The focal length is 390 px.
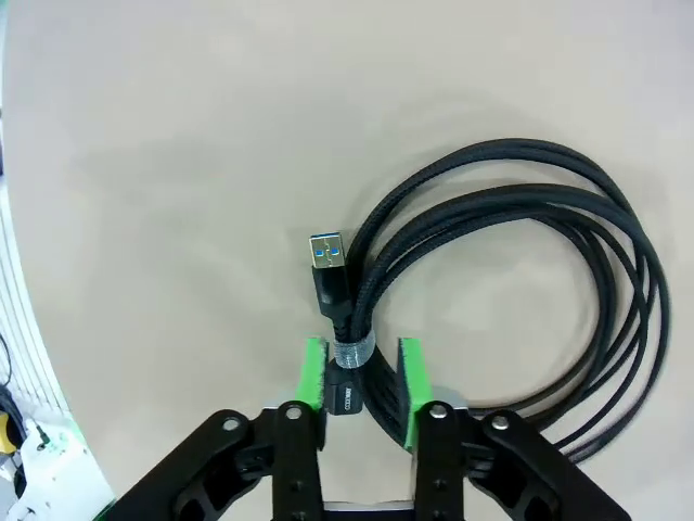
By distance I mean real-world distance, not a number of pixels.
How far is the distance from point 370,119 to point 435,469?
12.4cm

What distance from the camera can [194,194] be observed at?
166 mm

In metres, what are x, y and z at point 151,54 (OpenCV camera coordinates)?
(-0.092, -0.101, 0.144)

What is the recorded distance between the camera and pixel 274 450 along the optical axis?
0.093 m

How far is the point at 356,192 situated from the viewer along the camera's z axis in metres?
0.157

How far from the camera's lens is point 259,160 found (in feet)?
0.515

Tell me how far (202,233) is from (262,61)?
83mm

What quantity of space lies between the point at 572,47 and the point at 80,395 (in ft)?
1.199

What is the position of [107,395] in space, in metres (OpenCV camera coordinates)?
(-0.171, 0.087, 0.228)

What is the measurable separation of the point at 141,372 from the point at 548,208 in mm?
237

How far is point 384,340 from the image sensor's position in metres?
0.180

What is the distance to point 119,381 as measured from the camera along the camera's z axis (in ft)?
0.721

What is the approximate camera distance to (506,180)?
5.76 inches

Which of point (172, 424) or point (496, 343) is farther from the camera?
point (172, 424)

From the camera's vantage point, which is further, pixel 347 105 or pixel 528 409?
pixel 528 409

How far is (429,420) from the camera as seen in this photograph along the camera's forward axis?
0.342ft

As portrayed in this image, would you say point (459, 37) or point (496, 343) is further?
point (496, 343)
